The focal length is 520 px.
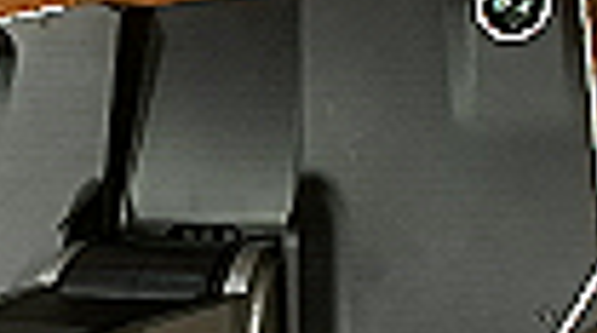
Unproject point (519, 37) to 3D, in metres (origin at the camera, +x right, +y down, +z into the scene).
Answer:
(0.168, -0.099, 0.387)

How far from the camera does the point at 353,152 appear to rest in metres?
0.415

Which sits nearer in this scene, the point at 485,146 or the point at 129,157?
the point at 485,146

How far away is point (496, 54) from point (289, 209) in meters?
0.209

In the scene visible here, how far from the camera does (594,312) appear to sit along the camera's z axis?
362mm

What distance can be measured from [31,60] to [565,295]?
530 millimetres

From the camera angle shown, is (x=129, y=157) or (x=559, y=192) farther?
(x=129, y=157)

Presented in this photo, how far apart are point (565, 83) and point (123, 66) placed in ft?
1.302

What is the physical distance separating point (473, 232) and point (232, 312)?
0.607 feet

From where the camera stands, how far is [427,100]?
40.6cm

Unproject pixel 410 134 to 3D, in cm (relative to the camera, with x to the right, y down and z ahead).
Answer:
(8.8, -2.5, 40.6)

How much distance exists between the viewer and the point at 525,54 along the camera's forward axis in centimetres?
38.9

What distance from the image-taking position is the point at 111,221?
498 millimetres

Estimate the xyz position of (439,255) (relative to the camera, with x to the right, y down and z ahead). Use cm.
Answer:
(10.5, 6.6, 38.8)

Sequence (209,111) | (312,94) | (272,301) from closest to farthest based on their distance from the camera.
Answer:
1. (272,301)
2. (312,94)
3. (209,111)

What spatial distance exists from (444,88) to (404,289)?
0.517 feet

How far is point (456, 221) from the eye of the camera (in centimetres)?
38.9

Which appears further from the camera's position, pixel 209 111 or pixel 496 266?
pixel 209 111

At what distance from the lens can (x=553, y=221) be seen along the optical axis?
37.3 cm

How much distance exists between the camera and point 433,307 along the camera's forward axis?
38.2cm

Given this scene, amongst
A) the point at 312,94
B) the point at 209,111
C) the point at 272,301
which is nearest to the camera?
the point at 272,301

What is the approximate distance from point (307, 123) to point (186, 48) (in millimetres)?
168

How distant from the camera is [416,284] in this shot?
15.25 inches
